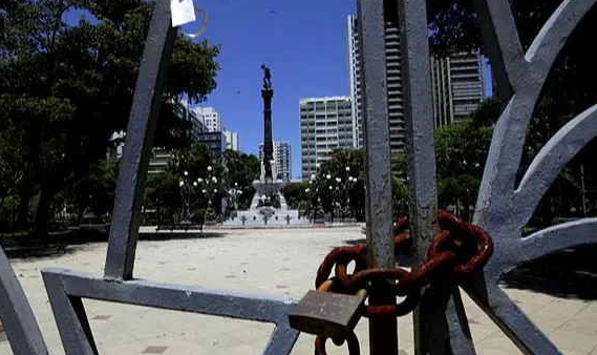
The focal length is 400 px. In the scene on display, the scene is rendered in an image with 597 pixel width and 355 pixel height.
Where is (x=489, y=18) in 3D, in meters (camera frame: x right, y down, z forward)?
(0.48, -0.40, 1.08)

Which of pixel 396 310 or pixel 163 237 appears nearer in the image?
pixel 396 310

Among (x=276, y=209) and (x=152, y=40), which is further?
(x=276, y=209)

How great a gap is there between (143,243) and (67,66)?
29.4 ft

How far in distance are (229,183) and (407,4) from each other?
6883cm

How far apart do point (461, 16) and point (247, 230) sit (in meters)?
23.5

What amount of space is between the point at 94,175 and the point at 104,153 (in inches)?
522

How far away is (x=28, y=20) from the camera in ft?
54.1

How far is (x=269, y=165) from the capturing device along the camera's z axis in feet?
154

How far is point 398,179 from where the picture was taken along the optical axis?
48308 mm

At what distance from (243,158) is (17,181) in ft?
183

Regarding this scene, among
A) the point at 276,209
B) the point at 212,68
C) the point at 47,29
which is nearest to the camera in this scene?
the point at 47,29

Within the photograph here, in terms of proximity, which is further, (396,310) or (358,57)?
(358,57)

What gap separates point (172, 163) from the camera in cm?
5385

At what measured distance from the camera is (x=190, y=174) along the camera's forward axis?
5329 centimetres

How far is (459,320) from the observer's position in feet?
3.15

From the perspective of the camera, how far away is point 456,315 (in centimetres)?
96

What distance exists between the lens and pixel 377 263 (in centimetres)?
97

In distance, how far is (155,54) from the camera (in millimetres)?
1141

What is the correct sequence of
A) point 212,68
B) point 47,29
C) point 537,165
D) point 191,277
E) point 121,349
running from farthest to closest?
point 212,68 > point 47,29 > point 191,277 > point 121,349 > point 537,165

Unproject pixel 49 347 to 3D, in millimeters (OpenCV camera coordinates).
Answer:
(-3150, 2148, 4626)

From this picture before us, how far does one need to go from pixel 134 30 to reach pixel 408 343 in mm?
17943

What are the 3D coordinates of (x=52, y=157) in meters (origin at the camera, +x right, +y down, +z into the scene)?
(-11.83, -0.98, 18.11)
